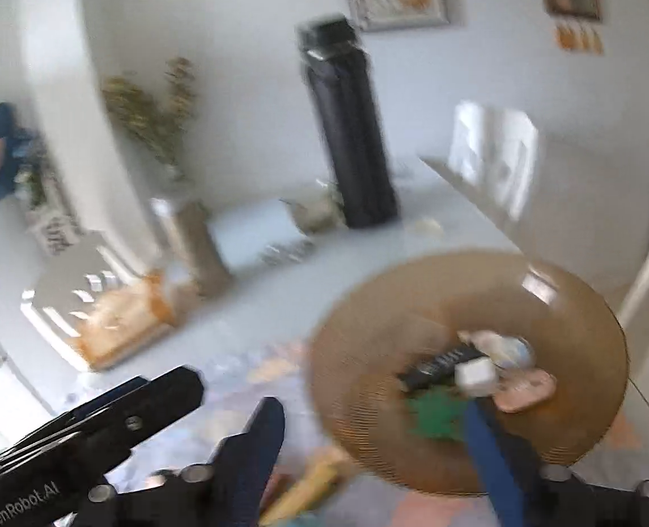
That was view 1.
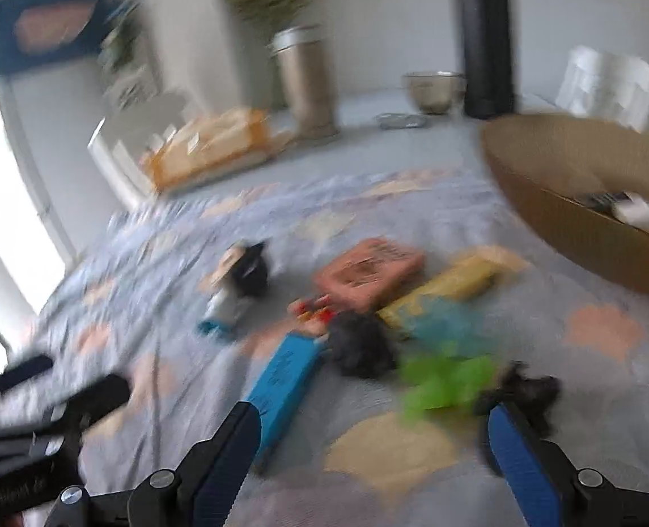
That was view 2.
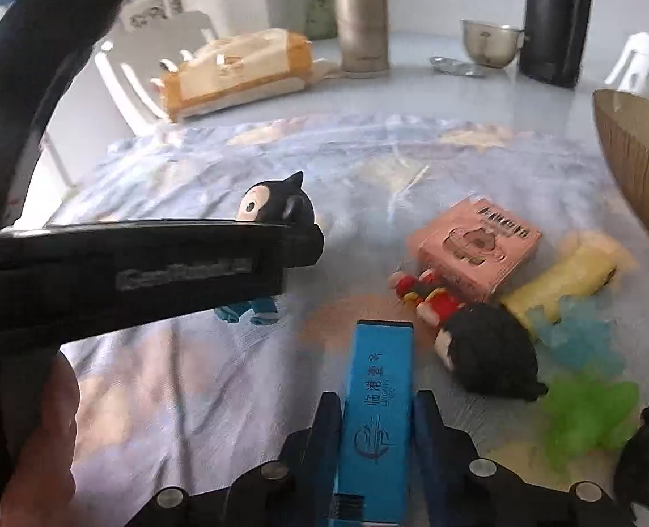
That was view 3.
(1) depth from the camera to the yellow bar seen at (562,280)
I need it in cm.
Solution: 13.5 centimetres
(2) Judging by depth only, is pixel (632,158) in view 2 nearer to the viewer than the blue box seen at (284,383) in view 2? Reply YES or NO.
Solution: NO
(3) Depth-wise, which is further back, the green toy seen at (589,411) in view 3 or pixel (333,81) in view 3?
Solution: pixel (333,81) in view 3
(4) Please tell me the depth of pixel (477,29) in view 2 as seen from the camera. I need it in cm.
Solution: 43.9 centimetres
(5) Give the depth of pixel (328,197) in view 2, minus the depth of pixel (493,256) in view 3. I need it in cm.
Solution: 20.6 centimetres
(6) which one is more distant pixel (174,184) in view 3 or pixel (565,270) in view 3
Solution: pixel (174,184) in view 3
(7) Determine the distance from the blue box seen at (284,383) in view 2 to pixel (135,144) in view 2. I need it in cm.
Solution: 71.7 centimetres
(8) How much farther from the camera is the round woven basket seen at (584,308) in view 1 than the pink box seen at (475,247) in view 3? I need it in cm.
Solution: 9.8 centimetres
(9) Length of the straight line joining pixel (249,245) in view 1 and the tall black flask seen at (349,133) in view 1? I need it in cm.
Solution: 32.1 centimetres
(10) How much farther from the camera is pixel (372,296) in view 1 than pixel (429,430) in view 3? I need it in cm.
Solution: 26.3 centimetres
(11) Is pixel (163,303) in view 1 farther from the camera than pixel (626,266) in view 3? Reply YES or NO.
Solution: YES
